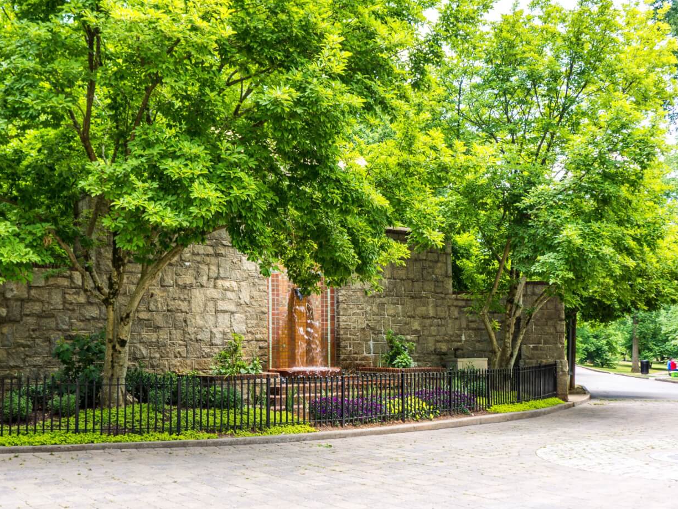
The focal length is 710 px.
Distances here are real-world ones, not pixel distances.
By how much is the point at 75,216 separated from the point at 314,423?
6.13m

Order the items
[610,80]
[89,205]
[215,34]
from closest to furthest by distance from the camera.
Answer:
1. [215,34]
2. [89,205]
3. [610,80]

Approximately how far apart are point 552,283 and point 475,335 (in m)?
5.64

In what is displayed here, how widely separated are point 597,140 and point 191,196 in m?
11.0

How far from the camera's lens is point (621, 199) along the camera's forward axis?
16.9 metres

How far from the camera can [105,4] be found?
9.49 meters

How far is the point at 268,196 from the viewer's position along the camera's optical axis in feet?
35.0

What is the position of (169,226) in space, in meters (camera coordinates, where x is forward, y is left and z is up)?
(9.74, 2.33, 0.38)

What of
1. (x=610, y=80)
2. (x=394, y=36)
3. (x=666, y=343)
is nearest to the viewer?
(x=394, y=36)

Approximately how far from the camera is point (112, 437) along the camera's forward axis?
11.3 m

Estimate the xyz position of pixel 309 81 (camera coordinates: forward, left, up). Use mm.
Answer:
(10204, 431, 2491)

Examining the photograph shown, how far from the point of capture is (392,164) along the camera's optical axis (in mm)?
14913

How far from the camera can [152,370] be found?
16.0 meters

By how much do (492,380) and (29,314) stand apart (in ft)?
35.6

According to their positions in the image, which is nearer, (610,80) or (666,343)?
(610,80)

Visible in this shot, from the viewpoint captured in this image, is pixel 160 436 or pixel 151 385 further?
pixel 151 385

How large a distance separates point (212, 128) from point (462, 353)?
13.2 m

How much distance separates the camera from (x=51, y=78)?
1047 cm

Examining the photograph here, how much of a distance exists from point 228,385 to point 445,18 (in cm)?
898

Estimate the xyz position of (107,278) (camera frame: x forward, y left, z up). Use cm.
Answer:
(1557, 510, -52)

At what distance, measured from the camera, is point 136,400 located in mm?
14150

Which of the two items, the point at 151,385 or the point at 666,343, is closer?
the point at 151,385

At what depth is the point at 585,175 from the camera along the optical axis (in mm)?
16815
